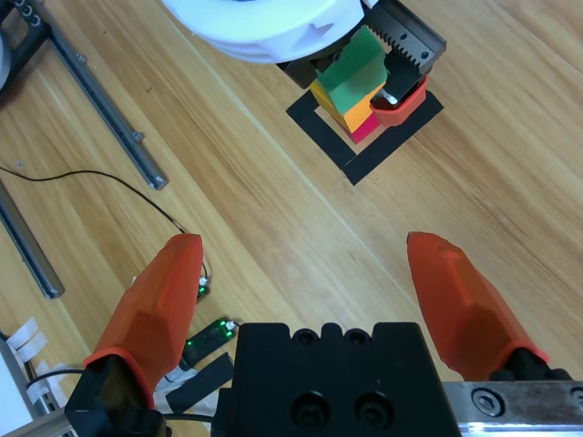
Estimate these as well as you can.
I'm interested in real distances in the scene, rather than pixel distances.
Kindly provide the distance between the point at (x=230, y=149) and the point at (x=468, y=58).
234 mm
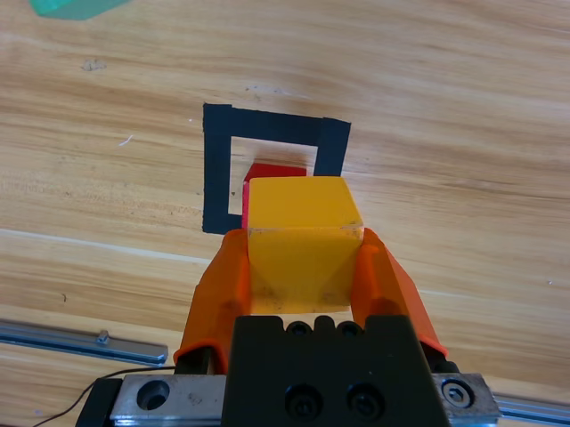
Kindly provide the distance between the yellow cube near (x=304, y=241) and the point at (x=521, y=367).
328 mm
